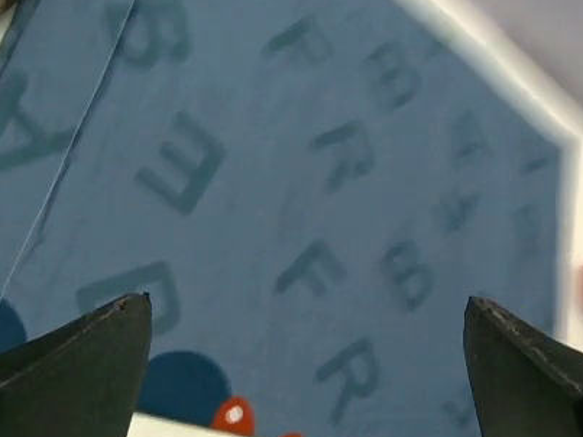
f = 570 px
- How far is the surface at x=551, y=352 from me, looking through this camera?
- Roughly 0.10 m.
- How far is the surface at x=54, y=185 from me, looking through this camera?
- Roughly 0.32 m.
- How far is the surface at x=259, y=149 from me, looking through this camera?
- Roughly 0.41 m.
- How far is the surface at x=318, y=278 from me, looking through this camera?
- Roughly 0.42 m.
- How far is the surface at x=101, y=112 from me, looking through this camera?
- Roughly 0.35 m.
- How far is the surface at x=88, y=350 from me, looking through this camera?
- Roughly 0.11 m.
